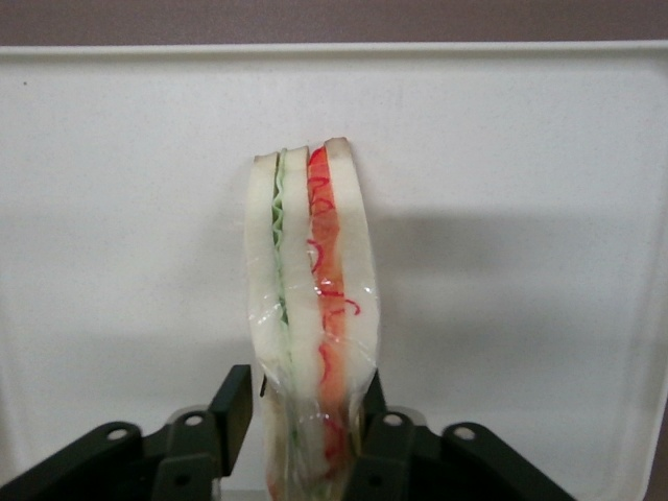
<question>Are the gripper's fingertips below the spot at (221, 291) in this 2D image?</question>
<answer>Yes.</answer>
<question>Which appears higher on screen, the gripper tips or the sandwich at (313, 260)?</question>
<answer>The sandwich at (313, 260).</answer>
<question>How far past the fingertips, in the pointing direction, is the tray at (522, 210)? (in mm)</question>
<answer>Around 49 mm.</answer>
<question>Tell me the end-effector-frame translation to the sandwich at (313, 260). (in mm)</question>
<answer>Right: 4 mm, up: 53 mm, back: 11 mm.</answer>
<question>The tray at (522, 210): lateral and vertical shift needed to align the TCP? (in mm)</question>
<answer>Right: 105 mm, up: 68 mm.</answer>
